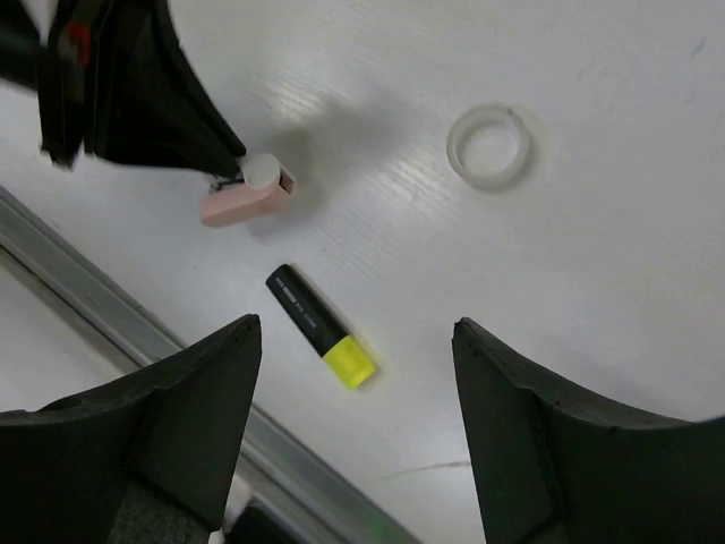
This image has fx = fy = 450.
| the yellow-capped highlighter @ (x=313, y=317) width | 2.5 centimetres |
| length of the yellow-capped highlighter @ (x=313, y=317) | 10.3 centimetres |
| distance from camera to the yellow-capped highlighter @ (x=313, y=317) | 32.4 centimetres |
